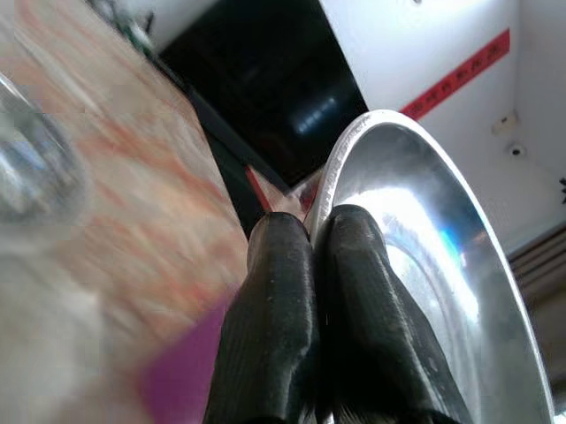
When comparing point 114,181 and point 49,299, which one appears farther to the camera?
point 114,181

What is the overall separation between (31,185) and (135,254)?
0.115m

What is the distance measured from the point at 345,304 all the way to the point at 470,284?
0.181 m

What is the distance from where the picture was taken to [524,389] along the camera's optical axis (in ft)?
0.629

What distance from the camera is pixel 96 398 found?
205mm

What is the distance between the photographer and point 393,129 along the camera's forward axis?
0.497 feet

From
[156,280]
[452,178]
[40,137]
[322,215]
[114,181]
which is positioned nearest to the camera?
[322,215]

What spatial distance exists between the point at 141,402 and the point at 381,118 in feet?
0.734

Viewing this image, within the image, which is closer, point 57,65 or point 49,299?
point 49,299

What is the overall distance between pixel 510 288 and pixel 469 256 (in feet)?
0.099

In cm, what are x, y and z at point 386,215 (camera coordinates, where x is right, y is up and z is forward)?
(5.2, -0.2, 18.6)

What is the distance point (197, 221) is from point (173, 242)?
0.114m

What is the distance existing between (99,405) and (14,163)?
0.168 metres

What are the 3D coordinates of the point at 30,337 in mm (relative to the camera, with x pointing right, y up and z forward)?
(-141, -70, 197)

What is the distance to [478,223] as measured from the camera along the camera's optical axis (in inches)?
8.32

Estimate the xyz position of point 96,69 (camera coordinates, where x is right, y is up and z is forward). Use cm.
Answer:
(-33.7, 25.3, 63.7)

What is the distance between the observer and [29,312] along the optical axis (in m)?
0.207

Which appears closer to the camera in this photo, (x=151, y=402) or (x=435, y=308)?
(x=435, y=308)

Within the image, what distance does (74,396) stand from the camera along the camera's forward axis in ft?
0.642

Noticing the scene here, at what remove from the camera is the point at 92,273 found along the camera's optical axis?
273mm

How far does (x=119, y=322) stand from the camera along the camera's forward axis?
261 mm

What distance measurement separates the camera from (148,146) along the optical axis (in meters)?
0.579

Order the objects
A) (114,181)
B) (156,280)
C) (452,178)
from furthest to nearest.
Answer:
(114,181) → (156,280) → (452,178)
